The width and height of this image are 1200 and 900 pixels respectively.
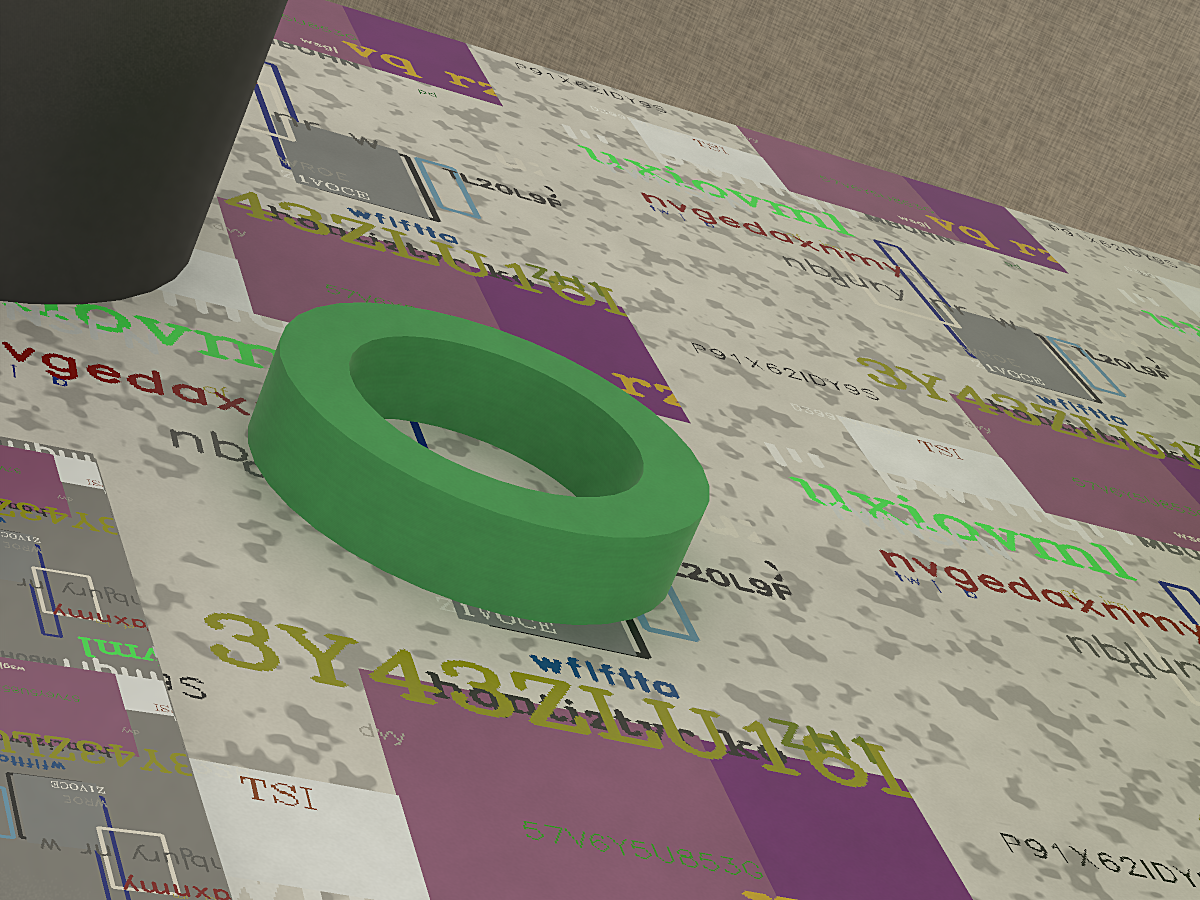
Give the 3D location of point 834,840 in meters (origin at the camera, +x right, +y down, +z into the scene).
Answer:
(0.050, 0.083, 0.540)

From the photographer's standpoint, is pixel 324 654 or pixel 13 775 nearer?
pixel 13 775

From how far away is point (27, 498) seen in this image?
514 millimetres

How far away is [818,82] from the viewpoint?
3451mm

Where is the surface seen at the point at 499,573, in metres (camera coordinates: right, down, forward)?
(-0.023, 0.028, 0.570)

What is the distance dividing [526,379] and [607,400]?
2.1cm

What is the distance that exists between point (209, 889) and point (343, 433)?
0.551ft

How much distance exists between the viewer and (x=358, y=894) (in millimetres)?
456

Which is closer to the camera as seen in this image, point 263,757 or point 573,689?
point 263,757

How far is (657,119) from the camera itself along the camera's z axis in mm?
1006

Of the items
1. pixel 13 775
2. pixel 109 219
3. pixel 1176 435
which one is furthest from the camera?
pixel 1176 435

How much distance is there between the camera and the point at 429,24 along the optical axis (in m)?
3.618

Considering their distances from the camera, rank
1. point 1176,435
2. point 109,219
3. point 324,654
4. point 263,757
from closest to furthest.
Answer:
1. point 263,757
2. point 324,654
3. point 109,219
4. point 1176,435

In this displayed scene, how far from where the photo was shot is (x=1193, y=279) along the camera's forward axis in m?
1.109

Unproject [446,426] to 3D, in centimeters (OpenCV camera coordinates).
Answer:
(-4.0, -0.6, 65.5)

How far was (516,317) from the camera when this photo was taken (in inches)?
29.45

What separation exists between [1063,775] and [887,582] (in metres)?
0.085

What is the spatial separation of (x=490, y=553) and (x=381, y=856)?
112mm

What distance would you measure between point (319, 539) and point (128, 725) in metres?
0.124

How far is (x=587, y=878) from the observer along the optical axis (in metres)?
0.490

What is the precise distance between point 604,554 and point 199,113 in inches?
6.25

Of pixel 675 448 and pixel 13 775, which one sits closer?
pixel 13 775

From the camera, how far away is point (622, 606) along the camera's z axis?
591 millimetres
